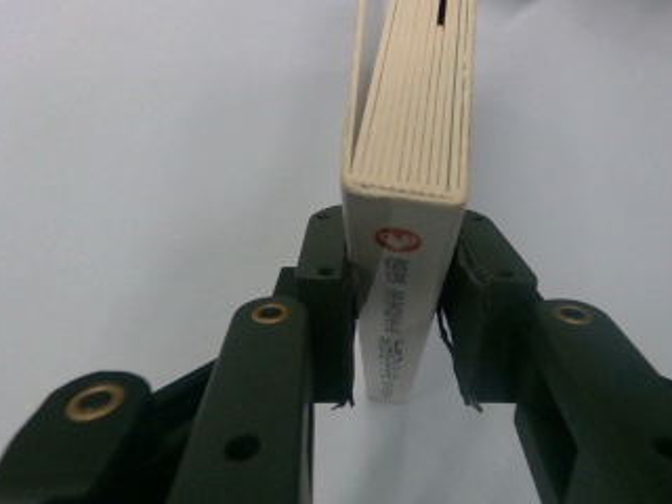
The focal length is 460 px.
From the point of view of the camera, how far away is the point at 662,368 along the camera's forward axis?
16.1 centimetres

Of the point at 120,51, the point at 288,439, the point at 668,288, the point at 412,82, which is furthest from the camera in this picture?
the point at 120,51

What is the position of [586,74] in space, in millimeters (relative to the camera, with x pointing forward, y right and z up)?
(237, 136, 96)

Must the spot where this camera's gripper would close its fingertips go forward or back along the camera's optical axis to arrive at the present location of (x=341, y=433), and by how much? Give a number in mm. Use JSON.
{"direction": "forward", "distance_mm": 50}

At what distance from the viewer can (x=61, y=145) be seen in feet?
0.806

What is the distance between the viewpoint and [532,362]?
0.245 ft

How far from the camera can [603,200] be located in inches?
7.79

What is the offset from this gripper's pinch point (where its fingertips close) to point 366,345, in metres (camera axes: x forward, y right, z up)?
(0.001, -0.010, -0.016)

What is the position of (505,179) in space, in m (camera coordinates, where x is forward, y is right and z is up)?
(0.209, 0.080, 0.034)

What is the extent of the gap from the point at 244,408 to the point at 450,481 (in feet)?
0.395

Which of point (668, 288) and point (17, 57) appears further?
point (17, 57)

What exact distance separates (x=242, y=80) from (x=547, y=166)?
0.169m

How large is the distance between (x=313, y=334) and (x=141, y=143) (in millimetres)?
197

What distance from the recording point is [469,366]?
85 millimetres

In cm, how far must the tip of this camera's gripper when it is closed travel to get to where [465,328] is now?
2.8

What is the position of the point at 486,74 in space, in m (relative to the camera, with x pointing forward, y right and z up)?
(0.244, 0.083, 0.097)

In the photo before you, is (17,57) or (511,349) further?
(17,57)

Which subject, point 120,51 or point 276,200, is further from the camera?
point 120,51

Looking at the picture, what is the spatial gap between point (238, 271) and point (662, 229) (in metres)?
0.185

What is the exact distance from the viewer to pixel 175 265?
0.667 feet

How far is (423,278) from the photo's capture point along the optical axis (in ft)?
0.269

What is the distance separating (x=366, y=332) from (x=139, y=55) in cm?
25.1

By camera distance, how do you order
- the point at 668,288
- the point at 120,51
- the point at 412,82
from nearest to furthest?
the point at 412,82 → the point at 668,288 → the point at 120,51

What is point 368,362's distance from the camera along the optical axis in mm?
126

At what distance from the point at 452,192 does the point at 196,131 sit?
8.09 inches

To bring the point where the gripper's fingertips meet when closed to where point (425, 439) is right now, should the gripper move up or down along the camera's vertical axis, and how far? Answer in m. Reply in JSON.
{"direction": "down", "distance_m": 0.059}

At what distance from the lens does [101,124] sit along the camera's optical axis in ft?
0.822
